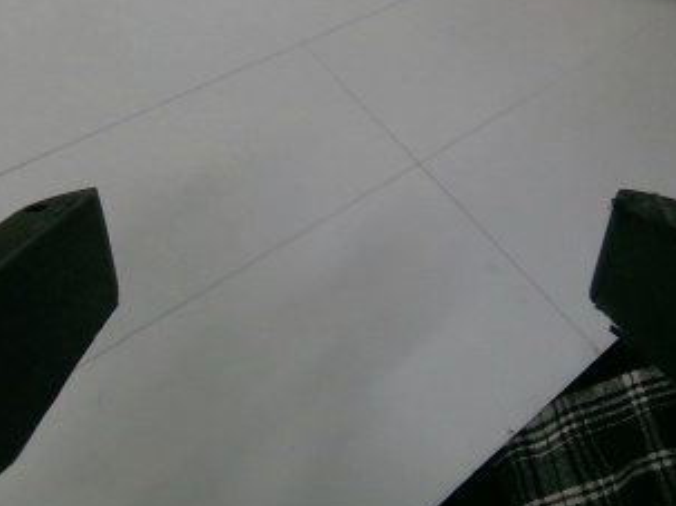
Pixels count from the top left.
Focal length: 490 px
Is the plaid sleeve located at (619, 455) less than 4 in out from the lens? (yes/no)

no

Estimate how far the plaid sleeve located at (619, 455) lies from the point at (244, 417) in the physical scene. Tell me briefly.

7.1 in or so.

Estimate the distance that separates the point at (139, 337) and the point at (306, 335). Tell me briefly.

2.4 in or so.

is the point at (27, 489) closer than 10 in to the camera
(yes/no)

yes

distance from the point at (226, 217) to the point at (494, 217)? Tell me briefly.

4.5 in or so.

